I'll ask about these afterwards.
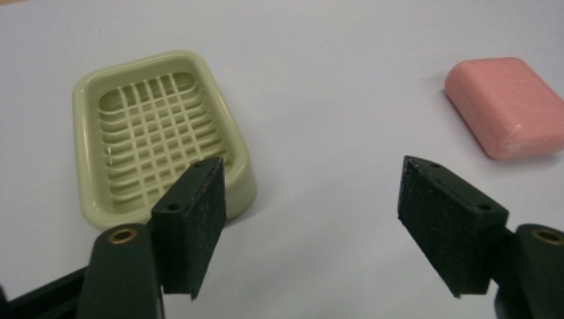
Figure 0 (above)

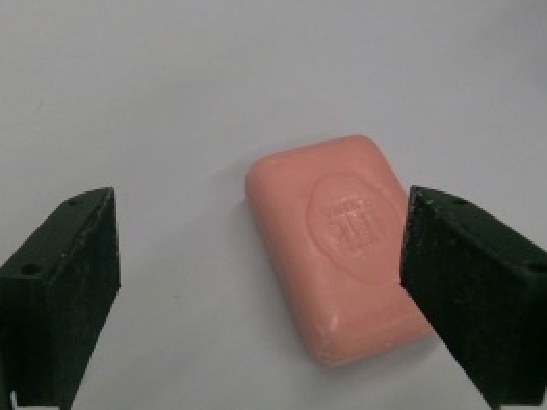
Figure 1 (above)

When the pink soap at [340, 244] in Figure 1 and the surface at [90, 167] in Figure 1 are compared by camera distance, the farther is the surface at [90, 167] in Figure 1.
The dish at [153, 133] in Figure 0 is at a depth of 18 cm.
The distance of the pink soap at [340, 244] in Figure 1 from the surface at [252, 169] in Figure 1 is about 4 cm.
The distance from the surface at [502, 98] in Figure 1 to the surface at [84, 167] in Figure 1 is 20 cm.
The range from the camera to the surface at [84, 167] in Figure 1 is 19 cm.
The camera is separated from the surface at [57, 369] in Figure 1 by 7 cm.
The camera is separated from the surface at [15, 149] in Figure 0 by 19 cm.
